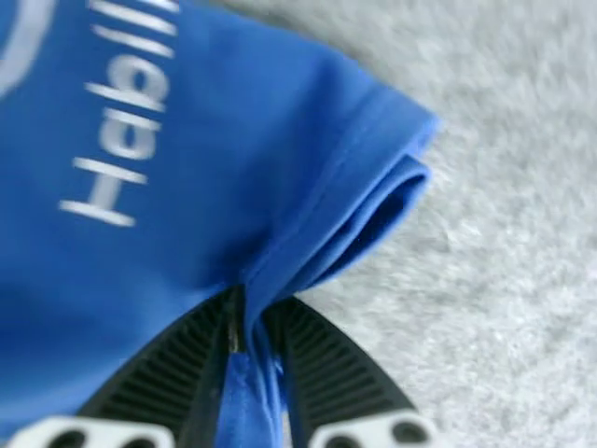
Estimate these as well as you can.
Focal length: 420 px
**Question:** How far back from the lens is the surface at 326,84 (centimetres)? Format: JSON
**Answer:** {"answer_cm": 12.0}

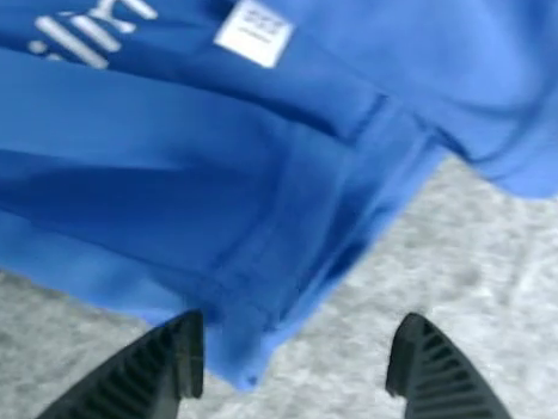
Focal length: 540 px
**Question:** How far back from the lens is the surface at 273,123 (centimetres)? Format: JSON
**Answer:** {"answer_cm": 15.1}

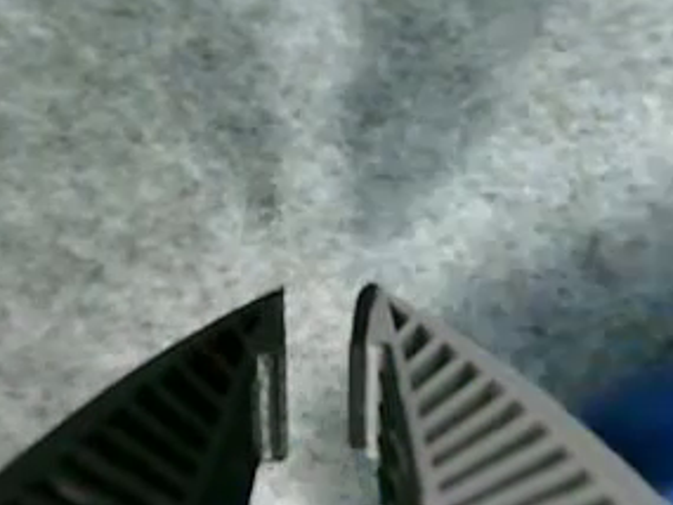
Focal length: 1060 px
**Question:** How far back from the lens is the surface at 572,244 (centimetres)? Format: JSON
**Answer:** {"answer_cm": 13.0}

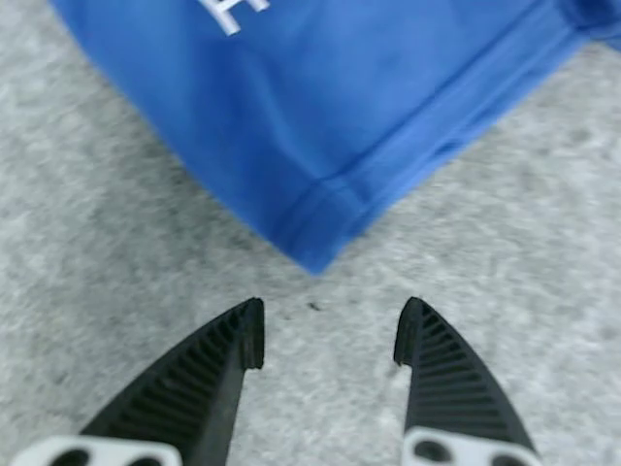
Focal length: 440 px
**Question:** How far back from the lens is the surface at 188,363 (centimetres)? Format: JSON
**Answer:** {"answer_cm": 9.7}

